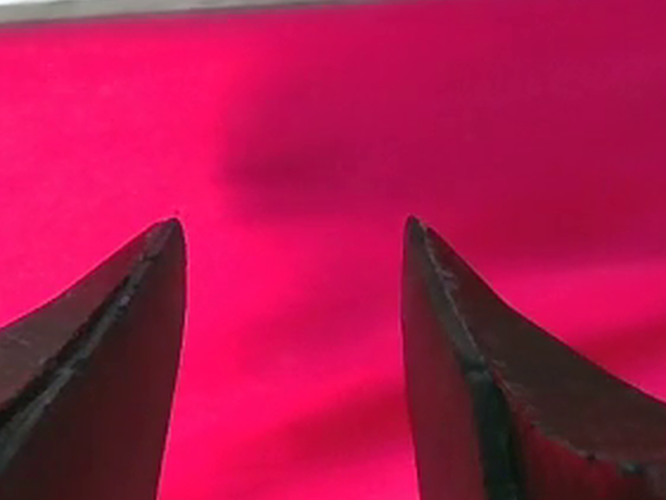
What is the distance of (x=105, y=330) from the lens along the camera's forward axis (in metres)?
0.100

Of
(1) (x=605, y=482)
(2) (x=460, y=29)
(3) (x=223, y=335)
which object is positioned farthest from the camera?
(3) (x=223, y=335)

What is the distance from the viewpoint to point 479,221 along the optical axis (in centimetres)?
17.1

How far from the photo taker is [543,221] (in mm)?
170

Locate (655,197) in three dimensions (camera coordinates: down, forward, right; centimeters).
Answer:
(-1.0, 16.9, 5.8)

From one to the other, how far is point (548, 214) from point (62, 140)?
8.9 centimetres

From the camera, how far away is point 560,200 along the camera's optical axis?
0.169 m

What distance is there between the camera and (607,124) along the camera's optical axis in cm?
16.3

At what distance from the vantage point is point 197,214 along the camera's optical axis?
0.566 feet

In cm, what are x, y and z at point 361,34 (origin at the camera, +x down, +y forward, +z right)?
(-3.7, 15.8, 0.5)

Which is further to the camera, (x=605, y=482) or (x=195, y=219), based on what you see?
(x=195, y=219)

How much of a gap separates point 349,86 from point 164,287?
0.052 metres

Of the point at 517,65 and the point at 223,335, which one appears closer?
the point at 517,65

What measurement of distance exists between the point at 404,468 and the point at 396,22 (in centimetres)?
9.0

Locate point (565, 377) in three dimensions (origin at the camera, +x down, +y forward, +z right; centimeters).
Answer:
(1.1, 8.8, 2.1)

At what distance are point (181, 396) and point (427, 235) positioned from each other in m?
0.072

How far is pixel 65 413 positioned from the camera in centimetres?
8.5

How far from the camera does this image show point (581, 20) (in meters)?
0.156

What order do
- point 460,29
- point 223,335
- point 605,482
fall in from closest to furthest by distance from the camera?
point 605,482
point 460,29
point 223,335

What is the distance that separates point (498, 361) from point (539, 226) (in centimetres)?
8.4

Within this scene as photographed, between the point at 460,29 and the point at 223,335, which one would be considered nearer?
the point at 460,29

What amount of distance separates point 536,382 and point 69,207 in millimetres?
111

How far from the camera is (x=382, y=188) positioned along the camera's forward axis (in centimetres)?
16.9
